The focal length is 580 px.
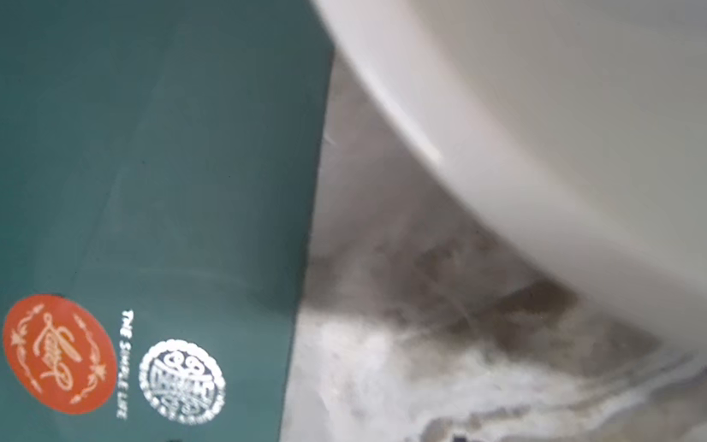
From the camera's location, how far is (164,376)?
0.14 meters

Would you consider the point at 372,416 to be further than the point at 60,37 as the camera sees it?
Yes

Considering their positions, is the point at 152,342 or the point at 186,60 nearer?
the point at 186,60

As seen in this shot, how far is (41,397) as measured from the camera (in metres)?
0.15

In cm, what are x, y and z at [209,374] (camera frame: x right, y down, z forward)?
(-3.3, 3.2, 13.5)

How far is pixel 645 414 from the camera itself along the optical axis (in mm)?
120

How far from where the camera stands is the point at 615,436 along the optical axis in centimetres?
12.3

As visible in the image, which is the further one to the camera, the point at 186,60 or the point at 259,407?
the point at 259,407

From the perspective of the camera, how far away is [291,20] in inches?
4.04

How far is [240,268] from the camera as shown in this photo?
0.12 metres

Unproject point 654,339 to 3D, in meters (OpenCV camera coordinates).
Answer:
(0.055, 0.020, 0.114)

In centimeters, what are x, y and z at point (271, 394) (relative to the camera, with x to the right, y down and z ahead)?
(-1.9, 3.6, 13.4)

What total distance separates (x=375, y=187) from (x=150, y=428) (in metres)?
0.08

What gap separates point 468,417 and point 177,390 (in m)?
0.07

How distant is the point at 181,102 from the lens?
0.11 m

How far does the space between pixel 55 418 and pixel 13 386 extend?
0.043 ft

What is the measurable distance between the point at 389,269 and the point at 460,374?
2.5cm

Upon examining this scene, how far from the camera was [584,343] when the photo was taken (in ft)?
0.38

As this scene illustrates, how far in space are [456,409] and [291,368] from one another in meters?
0.04

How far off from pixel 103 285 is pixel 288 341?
1.75 inches

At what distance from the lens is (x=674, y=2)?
9.2 centimetres
